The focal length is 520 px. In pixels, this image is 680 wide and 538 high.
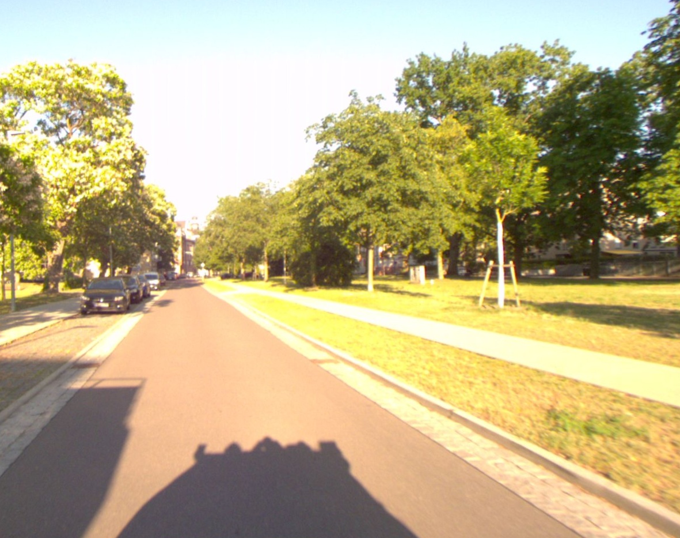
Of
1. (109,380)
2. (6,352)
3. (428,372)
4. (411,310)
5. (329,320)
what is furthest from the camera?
(411,310)

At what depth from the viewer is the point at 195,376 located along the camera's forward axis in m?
8.09

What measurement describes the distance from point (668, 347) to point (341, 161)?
16578 millimetres

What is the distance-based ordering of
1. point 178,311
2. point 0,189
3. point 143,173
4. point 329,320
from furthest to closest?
1. point 143,173
2. point 178,311
3. point 329,320
4. point 0,189

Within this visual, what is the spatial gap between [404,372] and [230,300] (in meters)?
19.8

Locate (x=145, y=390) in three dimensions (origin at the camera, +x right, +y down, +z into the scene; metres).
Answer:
(-2.83, 1.78, 7.17)

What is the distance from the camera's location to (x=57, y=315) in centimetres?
1779

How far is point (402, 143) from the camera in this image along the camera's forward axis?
25.1 m

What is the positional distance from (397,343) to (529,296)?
44.6 feet

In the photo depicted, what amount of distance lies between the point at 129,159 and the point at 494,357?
25.8 m

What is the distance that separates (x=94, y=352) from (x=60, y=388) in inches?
137

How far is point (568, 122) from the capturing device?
43.9m

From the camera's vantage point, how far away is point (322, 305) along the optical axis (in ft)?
68.1

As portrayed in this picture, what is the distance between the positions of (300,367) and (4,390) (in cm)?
493

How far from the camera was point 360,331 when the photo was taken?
1342 cm

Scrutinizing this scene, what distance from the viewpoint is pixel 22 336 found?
12.0 metres

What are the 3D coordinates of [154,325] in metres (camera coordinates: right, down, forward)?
(-5.89, 1.80, 15.70)

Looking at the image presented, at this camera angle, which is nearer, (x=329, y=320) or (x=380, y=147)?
(x=329, y=320)

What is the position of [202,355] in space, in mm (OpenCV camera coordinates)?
(-2740, 1713, 10042)

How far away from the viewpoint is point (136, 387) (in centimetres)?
744

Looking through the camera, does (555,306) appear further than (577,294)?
No

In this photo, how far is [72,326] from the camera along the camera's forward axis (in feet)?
48.6

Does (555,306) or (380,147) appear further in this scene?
(380,147)
